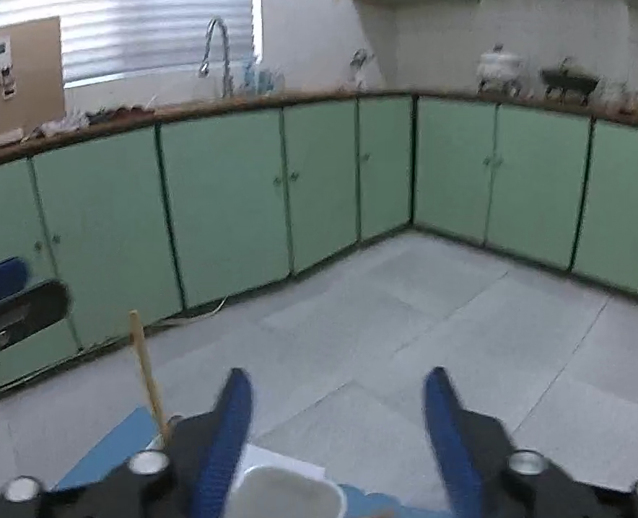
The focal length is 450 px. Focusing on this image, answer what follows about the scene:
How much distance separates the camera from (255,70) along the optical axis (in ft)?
6.976

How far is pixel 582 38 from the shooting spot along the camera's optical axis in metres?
1.817

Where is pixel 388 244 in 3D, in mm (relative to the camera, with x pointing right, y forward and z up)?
(363, 2297, 74)

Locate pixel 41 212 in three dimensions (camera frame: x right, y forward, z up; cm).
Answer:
(-85.9, 117.0, 14.9)

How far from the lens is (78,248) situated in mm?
1288

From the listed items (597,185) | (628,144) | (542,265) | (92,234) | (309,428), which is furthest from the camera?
(542,265)

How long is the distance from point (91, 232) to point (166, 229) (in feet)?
0.913

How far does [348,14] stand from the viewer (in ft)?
7.867

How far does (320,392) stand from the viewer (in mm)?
1278

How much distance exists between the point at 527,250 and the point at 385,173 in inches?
31.60

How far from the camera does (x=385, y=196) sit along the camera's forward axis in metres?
2.245

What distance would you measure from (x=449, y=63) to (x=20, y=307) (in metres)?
2.821

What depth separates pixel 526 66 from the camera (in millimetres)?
2127

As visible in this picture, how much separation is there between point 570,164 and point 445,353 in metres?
1.012

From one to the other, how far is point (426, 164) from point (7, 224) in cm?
195.2

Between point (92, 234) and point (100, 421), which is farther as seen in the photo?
point (92, 234)

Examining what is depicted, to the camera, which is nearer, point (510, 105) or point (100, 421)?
point (100, 421)

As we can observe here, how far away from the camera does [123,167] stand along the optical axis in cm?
132.0

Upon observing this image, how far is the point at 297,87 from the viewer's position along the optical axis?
232.7cm

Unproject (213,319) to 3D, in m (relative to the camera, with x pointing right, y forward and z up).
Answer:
(-0.408, 1.675, -0.234)

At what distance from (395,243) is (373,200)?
286 millimetres

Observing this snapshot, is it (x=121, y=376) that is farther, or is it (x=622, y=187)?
(x=622, y=187)

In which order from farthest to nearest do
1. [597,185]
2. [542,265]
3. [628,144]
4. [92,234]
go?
[542,265], [597,185], [628,144], [92,234]
